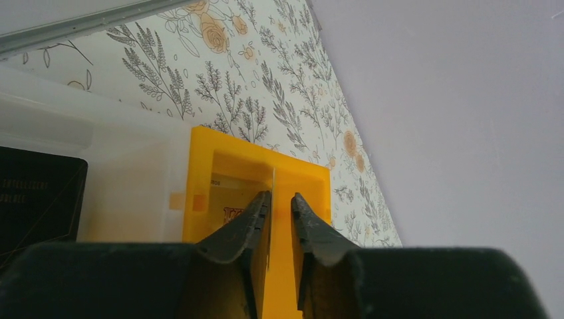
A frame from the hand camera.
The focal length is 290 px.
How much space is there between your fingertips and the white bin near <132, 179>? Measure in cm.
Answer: Approximately 7.0 cm
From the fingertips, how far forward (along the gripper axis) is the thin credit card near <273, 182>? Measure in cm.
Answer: Approximately 3.7 cm
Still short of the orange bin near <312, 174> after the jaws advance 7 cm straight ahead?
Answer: No
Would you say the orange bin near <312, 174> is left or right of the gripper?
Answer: Right
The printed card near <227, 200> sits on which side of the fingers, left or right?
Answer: Left
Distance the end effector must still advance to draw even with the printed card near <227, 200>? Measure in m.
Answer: Approximately 0.019 m
